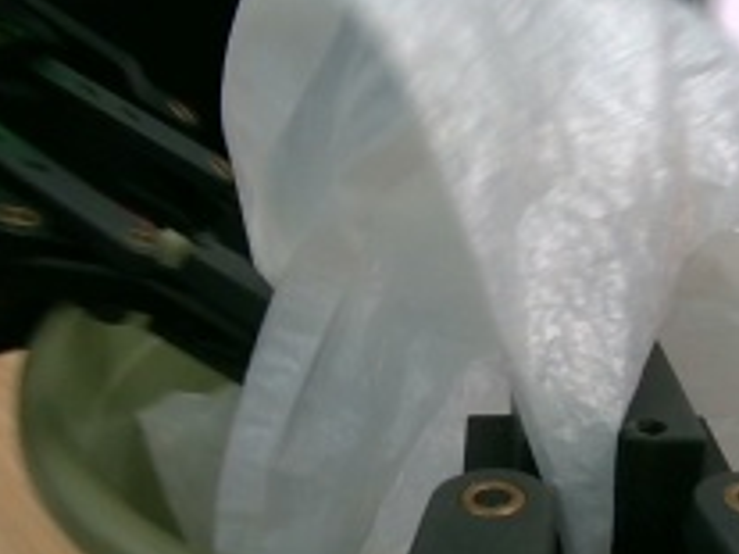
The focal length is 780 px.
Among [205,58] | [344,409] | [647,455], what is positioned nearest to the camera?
[647,455]

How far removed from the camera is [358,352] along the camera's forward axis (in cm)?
13.2

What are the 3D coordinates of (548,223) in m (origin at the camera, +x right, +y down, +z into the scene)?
(0.023, -0.007, 0.098)

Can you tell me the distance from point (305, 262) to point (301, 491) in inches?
1.62

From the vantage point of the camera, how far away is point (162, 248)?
6.42 inches

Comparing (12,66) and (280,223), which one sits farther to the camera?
(12,66)

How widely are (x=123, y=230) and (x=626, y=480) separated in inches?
4.66

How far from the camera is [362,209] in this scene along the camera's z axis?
138mm

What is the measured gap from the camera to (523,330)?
8.8 cm

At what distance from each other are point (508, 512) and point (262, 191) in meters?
0.111

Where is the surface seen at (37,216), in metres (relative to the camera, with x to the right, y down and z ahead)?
(-0.061, -0.011, 0.159)

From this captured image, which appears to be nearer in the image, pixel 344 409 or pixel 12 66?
pixel 344 409

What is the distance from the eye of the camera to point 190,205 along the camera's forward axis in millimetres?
201

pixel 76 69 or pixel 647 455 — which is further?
pixel 76 69

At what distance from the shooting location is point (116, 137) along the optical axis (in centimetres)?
19.3

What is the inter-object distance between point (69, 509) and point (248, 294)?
54mm

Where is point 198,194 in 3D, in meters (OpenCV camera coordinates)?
(-0.040, -0.019, 0.200)

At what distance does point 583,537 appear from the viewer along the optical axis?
75mm

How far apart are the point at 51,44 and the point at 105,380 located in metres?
0.089

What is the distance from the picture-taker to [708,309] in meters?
0.117

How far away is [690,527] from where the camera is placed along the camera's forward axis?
0.214 feet

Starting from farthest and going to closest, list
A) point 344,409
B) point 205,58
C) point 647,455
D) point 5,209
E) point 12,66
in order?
point 205,58 → point 12,66 → point 5,209 → point 344,409 → point 647,455
